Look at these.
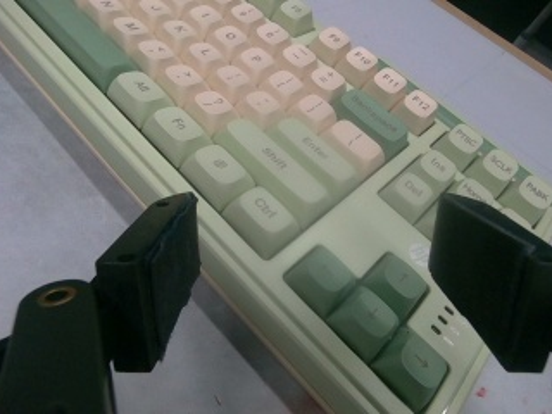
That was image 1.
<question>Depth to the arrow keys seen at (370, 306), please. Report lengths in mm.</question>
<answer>The picture puts the arrow keys seen at (370, 306) at a depth of 116 millimetres.</answer>
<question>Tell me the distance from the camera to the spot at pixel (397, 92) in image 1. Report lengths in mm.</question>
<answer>The spot at pixel (397, 92) in image 1 lies at roughly 179 millimetres from the camera.</answer>
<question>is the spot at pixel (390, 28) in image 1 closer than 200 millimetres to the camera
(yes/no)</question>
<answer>No.</answer>
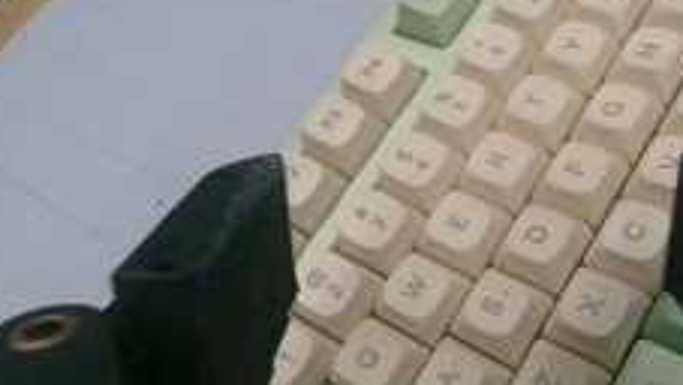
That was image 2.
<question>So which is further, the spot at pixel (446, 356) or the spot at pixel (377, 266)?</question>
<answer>Depth comparison of the spot at pixel (446, 356) and the spot at pixel (377, 266): the farther is the spot at pixel (377, 266).</answer>
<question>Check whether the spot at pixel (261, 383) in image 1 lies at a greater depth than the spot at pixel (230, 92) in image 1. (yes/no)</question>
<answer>No.</answer>
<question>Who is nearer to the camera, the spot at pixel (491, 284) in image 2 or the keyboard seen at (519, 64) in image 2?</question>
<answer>Of the spot at pixel (491, 284) in image 2 and the keyboard seen at (519, 64) in image 2, the camera is closer to the spot at pixel (491, 284) in image 2.</answer>
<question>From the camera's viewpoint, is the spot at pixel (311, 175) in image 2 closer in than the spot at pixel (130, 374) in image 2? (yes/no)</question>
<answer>No.</answer>
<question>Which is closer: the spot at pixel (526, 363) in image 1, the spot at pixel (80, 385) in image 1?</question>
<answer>Depth-wise, of the spot at pixel (526, 363) in image 1 and the spot at pixel (80, 385) in image 1, the nearer is the spot at pixel (80, 385) in image 1.</answer>
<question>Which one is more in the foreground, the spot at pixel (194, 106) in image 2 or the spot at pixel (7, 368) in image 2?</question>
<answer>Between the spot at pixel (7, 368) in image 2 and the spot at pixel (194, 106) in image 2, the nearer to the camera turns out to be the spot at pixel (7, 368) in image 2.</answer>
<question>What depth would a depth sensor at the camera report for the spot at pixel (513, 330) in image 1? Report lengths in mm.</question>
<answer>Looking through the camera, the spot at pixel (513, 330) in image 1 is about 69 millimetres away.</answer>
